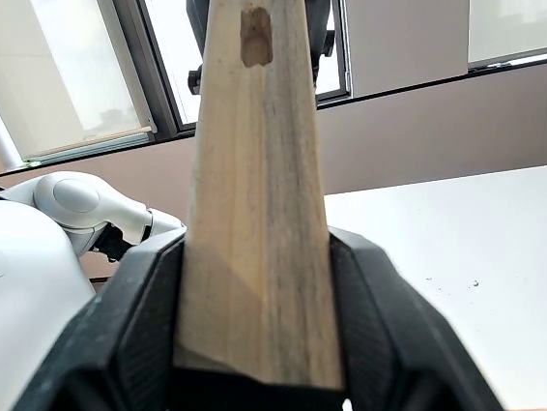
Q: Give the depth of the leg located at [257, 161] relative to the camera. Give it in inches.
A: 3.6 inches
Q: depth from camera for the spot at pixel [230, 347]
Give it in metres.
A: 0.072 metres
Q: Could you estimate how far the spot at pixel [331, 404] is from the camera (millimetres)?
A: 67 millimetres
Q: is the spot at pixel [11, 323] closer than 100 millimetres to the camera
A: No
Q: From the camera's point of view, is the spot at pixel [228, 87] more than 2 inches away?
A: Yes
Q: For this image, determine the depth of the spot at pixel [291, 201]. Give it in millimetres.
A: 86 millimetres
